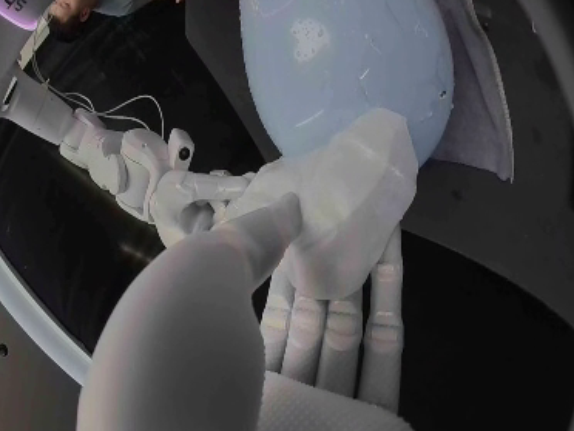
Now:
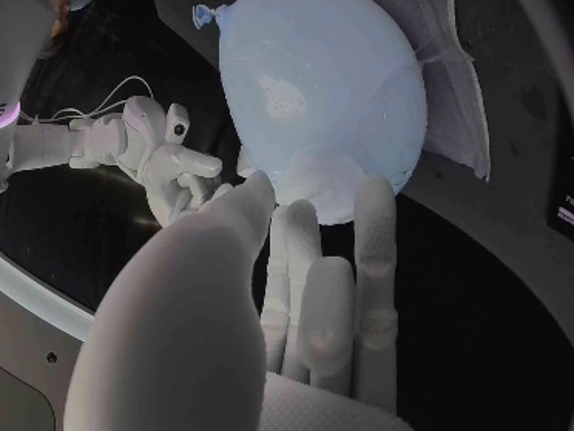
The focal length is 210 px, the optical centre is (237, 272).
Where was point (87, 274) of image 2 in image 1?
[59, 278]
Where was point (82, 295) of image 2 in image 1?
[51, 300]
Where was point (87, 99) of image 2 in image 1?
[102, 101]
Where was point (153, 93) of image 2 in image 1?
[163, 117]
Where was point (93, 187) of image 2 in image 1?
[85, 191]
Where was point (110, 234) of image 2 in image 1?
[90, 245]
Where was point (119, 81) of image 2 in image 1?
[134, 96]
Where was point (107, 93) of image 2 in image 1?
[120, 102]
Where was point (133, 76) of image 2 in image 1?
[147, 95]
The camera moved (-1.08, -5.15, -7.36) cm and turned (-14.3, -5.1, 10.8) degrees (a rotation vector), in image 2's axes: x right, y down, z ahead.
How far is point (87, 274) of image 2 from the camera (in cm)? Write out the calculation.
In image 1: (59, 278)
Lens distortion: too large to triangulate
Estimated depth ≈ 125.2 cm
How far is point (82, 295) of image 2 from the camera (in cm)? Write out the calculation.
In image 1: (51, 300)
Lens distortion: too large to triangulate
Estimated depth ≈ 130.9 cm
